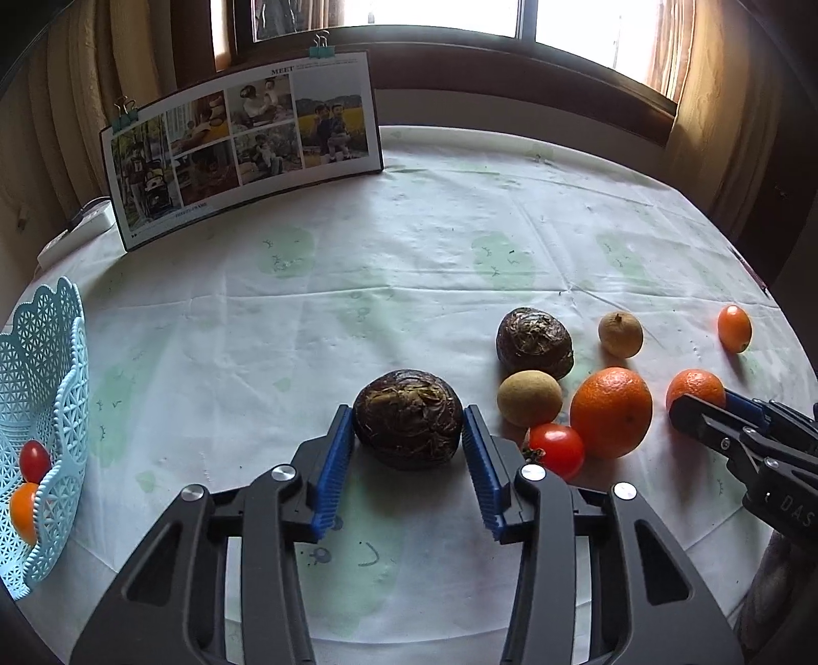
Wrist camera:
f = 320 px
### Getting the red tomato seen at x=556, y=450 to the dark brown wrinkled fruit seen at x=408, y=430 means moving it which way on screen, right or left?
Left

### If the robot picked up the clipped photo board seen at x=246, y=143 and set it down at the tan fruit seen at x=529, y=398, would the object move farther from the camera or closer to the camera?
Closer

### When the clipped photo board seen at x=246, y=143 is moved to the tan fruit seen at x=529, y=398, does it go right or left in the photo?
Right

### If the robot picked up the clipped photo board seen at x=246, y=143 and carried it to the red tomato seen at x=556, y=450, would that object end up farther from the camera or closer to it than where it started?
Closer

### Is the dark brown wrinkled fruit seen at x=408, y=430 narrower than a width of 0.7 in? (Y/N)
N

